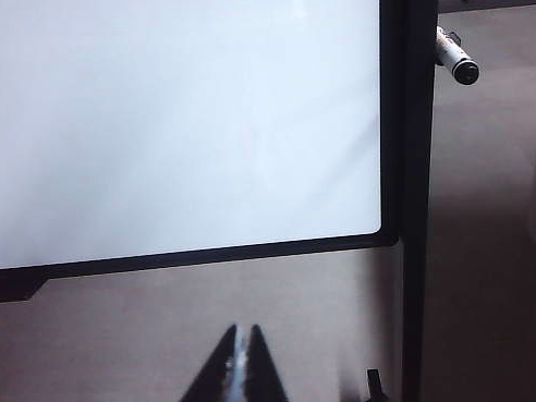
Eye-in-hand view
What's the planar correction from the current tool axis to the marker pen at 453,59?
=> 11.3 centimeters to the right, 4.8 centimeters down
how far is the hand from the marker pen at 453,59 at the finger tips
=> Roughly 28.4 centimeters
